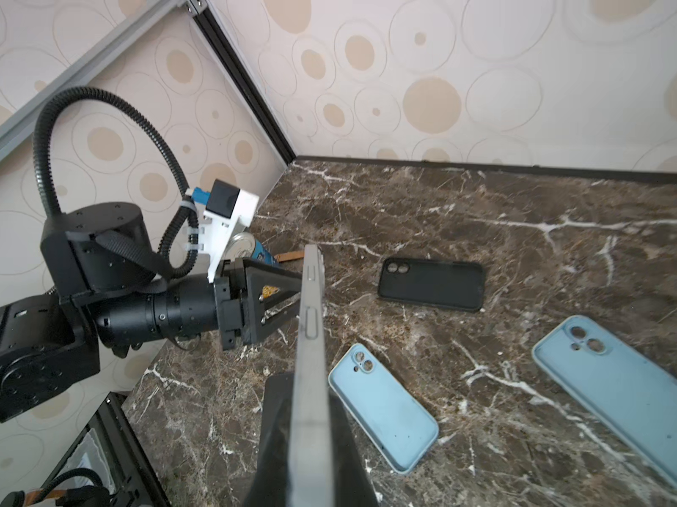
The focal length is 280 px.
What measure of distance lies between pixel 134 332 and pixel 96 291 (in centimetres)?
5.0

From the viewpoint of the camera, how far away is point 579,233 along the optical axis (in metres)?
0.42

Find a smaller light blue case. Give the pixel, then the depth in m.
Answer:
[382, 405], 0.393 m

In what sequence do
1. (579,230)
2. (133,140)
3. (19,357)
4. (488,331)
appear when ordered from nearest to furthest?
(19,357) < (488,331) < (579,230) < (133,140)

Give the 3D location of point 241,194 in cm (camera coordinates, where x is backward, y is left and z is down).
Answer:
(-27.0, 9.6, -5.4)

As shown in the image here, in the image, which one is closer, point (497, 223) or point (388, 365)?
point (388, 365)

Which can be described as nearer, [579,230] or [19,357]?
[19,357]

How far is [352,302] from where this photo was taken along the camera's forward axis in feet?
1.62

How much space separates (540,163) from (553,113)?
0.09m

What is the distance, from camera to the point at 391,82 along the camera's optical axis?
0.53 meters

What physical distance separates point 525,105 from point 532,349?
0.34 meters

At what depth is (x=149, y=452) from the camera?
488mm

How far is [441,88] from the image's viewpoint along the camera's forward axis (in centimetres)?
49.8

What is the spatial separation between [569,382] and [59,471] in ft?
2.97

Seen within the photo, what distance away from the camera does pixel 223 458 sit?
17.09 inches

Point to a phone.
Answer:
(312,334)

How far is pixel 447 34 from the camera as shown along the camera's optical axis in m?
0.43

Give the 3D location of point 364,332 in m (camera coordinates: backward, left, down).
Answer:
(-0.459, -0.039, 0.117)

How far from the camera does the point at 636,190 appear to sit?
422 mm

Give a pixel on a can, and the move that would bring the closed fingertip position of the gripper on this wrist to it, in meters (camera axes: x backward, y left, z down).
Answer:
(241, 246), offset (-0.422, 0.173, -0.062)
